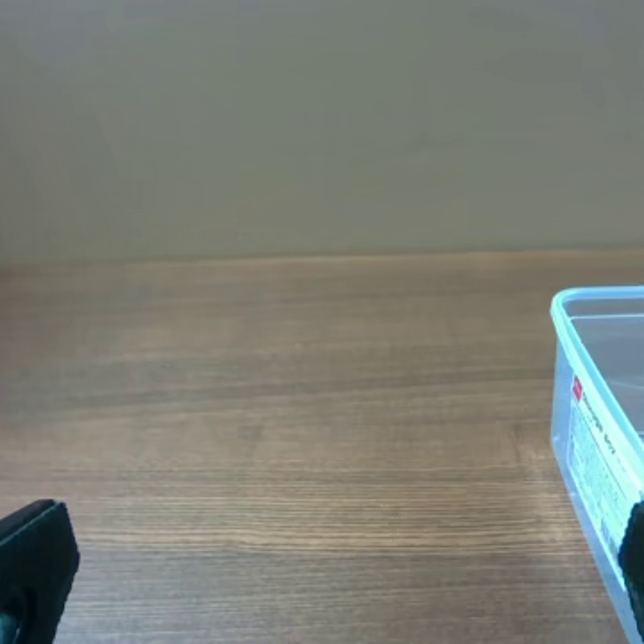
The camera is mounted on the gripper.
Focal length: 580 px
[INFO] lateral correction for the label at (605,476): right
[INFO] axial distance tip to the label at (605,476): 126 mm
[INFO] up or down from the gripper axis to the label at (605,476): down
